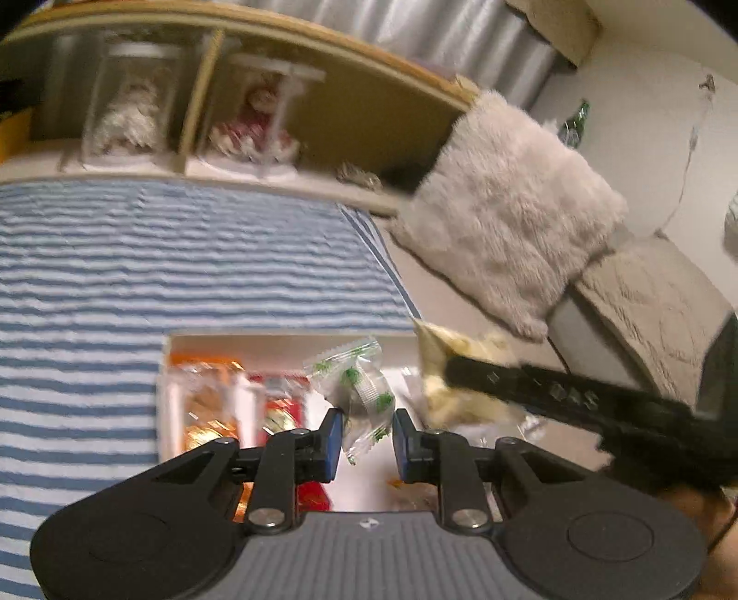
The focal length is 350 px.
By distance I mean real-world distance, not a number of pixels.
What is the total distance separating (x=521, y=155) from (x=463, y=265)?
0.23 meters

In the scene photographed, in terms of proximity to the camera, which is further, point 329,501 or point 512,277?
point 512,277

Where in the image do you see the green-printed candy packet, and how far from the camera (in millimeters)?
[358,393], 140 millimeters

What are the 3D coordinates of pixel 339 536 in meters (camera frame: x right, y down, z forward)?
(-0.005, 0.037, 0.056)

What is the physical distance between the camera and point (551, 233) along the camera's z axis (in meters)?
0.51

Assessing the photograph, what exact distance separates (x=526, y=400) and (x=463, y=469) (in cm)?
6.9

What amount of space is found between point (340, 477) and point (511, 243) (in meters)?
0.46

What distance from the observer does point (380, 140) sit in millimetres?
796

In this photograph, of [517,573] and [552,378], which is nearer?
[517,573]

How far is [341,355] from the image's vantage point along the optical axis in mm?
152

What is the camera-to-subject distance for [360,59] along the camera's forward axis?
41.6cm

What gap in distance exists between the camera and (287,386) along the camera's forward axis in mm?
285

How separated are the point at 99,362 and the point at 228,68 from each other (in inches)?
20.31

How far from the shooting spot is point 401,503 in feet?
0.86

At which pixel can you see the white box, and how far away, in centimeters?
(277,342), 30.1 centimeters

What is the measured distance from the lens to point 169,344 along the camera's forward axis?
0.24 meters

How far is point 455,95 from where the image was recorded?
1.685 feet

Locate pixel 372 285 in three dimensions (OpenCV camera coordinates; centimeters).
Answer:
(0.7, -7.0, 46.8)

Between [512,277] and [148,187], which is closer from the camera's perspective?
[148,187]
